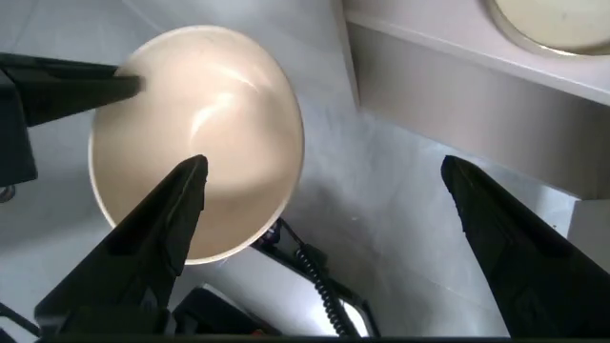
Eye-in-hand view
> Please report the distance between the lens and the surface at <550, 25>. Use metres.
0.281
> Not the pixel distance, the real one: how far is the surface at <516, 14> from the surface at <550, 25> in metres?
0.030
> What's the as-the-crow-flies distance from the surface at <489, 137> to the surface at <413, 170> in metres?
0.173
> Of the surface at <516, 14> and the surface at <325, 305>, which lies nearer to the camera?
surface at <516, 14>
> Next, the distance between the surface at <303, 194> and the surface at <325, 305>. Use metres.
0.300
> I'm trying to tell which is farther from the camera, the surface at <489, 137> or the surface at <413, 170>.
surface at <413, 170>
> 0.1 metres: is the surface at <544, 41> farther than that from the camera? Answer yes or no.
Yes.
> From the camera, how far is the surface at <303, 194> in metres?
0.726
